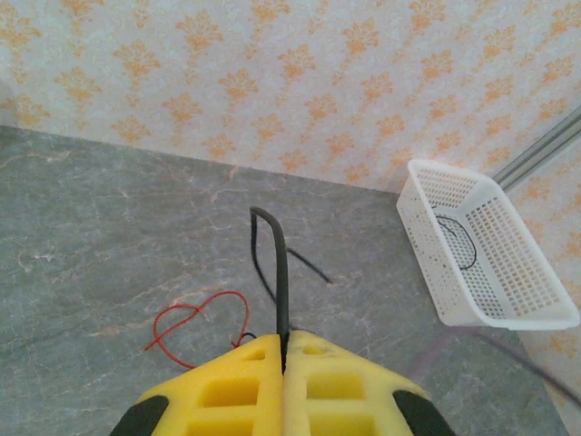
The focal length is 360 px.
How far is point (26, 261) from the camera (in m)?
0.43
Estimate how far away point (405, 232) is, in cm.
73.8
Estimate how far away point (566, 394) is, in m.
0.66
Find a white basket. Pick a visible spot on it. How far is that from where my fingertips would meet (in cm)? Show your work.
Where the fingertips would meet: pixel (290, 351), depth: about 9.4 cm
White basket: pixel (511, 290), depth: about 71.3 cm
Forward = object depth - fingertip depth = 71.3 - 9.4 = 61.9 cm
Right of the fingertips: about 45.3 cm
Down from the fingertips: about 10.9 cm
Distance = sqrt(forward^2 + right^2 + down^2) = sqrt(61.9^2 + 45.3^2 + 10.9^2) = 77.5 cm
